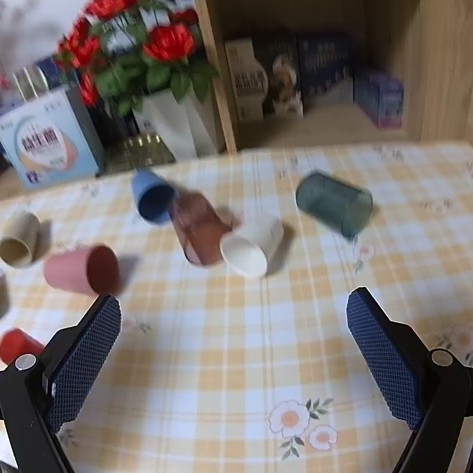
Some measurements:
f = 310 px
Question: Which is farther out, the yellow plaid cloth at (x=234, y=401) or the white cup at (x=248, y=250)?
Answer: The white cup

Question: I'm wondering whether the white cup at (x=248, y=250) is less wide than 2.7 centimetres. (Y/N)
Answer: N

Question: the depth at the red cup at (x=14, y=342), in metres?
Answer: 0.275 metres

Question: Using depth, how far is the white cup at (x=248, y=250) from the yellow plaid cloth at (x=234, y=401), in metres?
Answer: 0.181 metres

